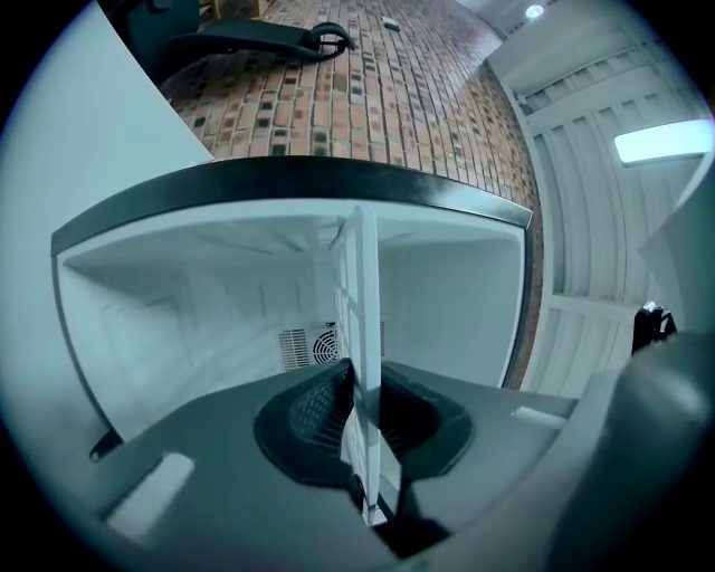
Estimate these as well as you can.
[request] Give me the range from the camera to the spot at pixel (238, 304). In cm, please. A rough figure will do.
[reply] I'd say 22 centimeters.
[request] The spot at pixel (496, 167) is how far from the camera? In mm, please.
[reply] Somewhere near 598 millimeters.
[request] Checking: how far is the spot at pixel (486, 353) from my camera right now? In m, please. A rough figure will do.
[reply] The depth is 0.15 meters.
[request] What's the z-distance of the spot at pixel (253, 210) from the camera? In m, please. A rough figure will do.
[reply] Around 0.07 meters.
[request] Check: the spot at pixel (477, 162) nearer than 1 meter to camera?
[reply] Yes.
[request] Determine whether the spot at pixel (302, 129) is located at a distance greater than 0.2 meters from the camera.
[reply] Yes.
